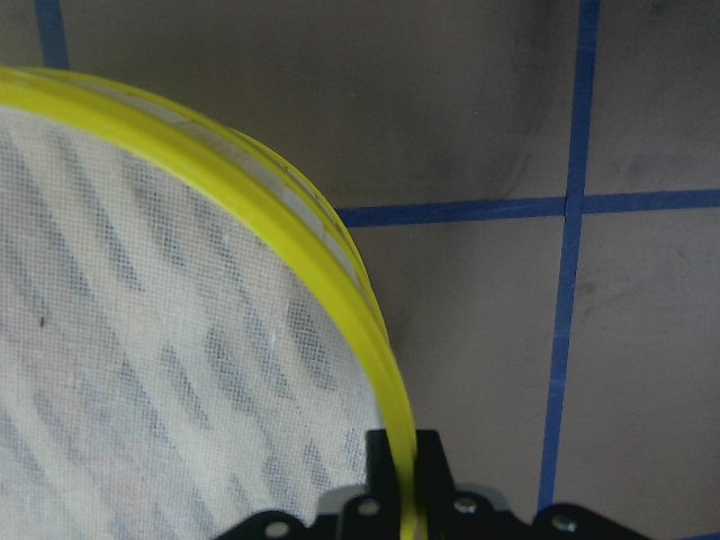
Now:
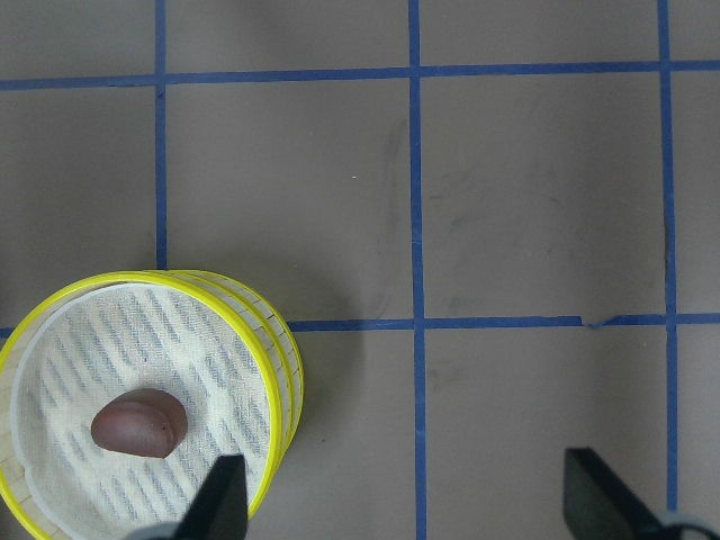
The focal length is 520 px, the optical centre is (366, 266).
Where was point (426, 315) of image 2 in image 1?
[588, 190]
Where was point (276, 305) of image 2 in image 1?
[314, 177]
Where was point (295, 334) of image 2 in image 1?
[354, 233]
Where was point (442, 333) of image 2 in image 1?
[612, 220]
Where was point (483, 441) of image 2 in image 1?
[648, 385]
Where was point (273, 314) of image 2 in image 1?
[318, 197]
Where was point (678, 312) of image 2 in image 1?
out of view
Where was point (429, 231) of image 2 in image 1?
[611, 25]
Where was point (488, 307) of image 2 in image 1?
[691, 173]
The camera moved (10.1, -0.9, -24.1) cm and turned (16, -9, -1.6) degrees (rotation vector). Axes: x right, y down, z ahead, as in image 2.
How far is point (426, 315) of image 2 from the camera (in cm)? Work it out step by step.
In image 1: (588, 190)
Lens distortion: small
Without the rotation = (588, 190) rotated by (-16, 9, 1.6) degrees = (693, 344)
Shift in x = 693 - 426 = 267 px
Pixels from centre = 693 - 366 = 327 px
Depth = (focal length * move right - pixels from centre * move ahead) / shift = (520 * 10.1 - 327 * (-24.1)) / 267 = (5252 - (-7880.7)) / 267 = 13132.7 / 267 = 49.2 cm
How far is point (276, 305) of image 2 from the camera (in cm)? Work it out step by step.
In image 1: (314, 177)
Lens distortion: small
Without the rotation = (314, 177) rotated by (-16, 9, 1.6) degrees = (397, 323)
Shift in x = 397 - 276 = 121 px
Pixels from centre = 397 - 366 = 31 px
Depth = (focal length * move right - pixels from centre * move ahead) / shift = (520 * 10.1 - 31 * (-24.1)) / 121 = (5252 - (-747.1)) / 121 = 5999.1 / 121 = 49.6 cm
